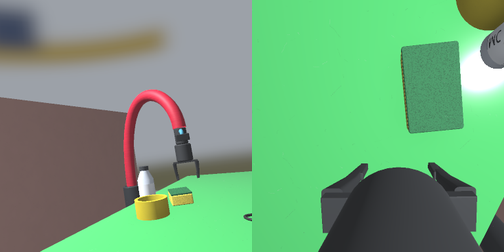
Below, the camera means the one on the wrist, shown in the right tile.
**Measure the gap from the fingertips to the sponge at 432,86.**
Approximately 3.9in.

